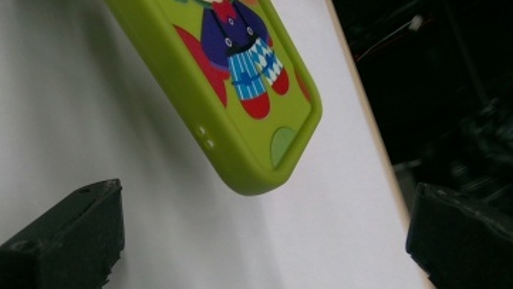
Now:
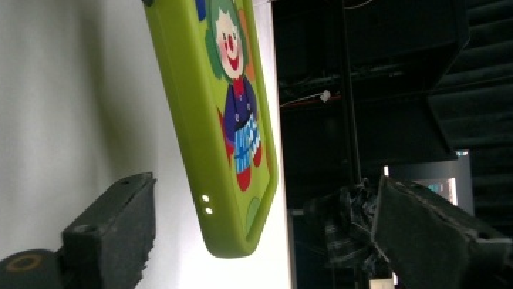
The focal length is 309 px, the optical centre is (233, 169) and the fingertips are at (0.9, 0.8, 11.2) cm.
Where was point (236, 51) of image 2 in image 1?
out of view
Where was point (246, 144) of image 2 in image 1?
[254, 70]
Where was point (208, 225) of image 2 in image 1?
[216, 160]
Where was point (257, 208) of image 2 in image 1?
[292, 138]
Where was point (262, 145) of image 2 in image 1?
[287, 72]
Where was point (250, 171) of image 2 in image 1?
[269, 98]
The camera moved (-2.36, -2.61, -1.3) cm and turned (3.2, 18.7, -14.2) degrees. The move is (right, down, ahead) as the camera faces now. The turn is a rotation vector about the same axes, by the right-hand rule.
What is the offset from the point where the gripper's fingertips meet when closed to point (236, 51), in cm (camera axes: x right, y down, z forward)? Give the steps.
Match in image 1: out of view, so can't triangulate
Depth ≈ 12.5 cm
Right of the camera = (x − centre x) × depth ÷ focal length = (236 − 233) × 12.5 ÷ 309 = 0.1 cm
Down from the camera = (y − centre y) × depth ÷ focal length = (51 − 169) × 12.5 ÷ 309 = -4.8 cm
Offset = (right, down, depth) − fingertips = (0.1, -4.8, 12.5) − (0.9, 0.8, 11.2) = (-0.8, -5.6, 1.3) cm
If I closed now, would that point be between the fingertips? no
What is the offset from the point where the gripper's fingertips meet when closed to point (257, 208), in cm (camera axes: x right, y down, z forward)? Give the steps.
Match in image 1: (292, 138)
Lens distortion: small
With the camera's turn undone = (292, 138) rotated by (-3.2, -18.7, 14.2) degrees = (195, 158)
Shift in x = 195 − 257 = -62 px
Pixels from centre = 195 − 233 = -38 px
Depth = (focal length × move right − pixels from centre × move ahead) ÷ shift = (309 × (-2.36) − (-38) × (-1.3)) ÷ (-62) = (-729.24 − 49.4) ÷ (-62) = -778.64 ÷ (-62) = 12.6 cm
Right of the camera = (x − centre x) × depth ÷ focal length = (257 − 233) × 12.6 ÷ 309 = 1.0 cm
Down from the camera = (y − centre y) × depth ÷ focal length = (208 − 169) × 12.6 ÷ 309 = 1.6 cm
Offset = (right, down, depth) − fingertips = (1.0, 1.6, 12.6) − (0.9, 0.8, 11.2) = (0.1, 0.8, 1.4) cm
If I closed now, would that point be between the fingertips? maybe
